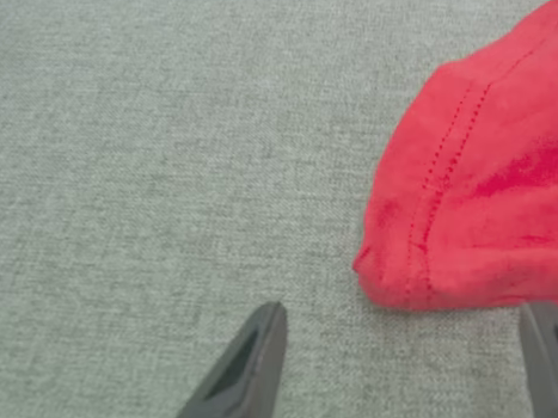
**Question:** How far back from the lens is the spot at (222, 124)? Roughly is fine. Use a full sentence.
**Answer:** The spot at (222, 124) sits 18 centimetres from the camera.

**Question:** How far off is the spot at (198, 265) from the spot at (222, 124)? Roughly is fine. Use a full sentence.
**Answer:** From the spot at (222, 124) to the spot at (198, 265) it is 5 centimetres.

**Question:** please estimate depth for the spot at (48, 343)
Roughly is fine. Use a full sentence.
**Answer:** Looking through the camera, the spot at (48, 343) is about 14 centimetres away.

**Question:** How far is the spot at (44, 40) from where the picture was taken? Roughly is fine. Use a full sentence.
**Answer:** In camera coordinates, the spot at (44, 40) has a depth of 23 centimetres.

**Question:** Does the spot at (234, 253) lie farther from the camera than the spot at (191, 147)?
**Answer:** nope

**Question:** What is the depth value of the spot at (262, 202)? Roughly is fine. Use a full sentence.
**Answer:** The estimated depth of the spot at (262, 202) from the camera is 16 centimetres.

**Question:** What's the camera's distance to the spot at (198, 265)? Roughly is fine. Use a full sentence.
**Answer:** The distance between the lens and the spot at (198, 265) is 15 centimetres.

